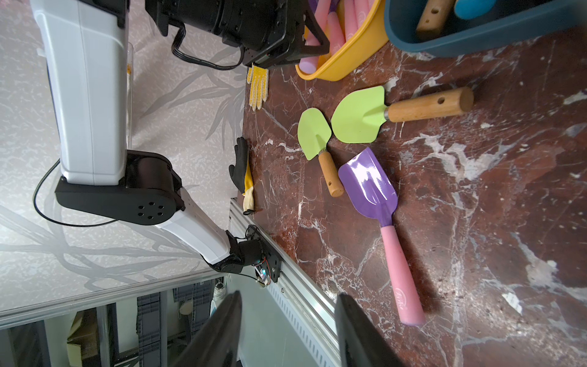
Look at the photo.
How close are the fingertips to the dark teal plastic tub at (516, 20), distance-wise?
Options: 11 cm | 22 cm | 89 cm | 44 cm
22 cm
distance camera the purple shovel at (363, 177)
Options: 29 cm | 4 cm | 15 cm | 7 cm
29 cm
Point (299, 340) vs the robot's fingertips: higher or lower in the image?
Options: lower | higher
lower
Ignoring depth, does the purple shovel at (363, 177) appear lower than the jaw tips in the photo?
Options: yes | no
no
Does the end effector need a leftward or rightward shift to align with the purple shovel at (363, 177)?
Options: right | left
right
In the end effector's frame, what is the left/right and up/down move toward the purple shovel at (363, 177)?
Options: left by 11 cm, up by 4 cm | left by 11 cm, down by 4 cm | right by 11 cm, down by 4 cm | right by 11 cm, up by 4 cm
right by 11 cm, down by 4 cm
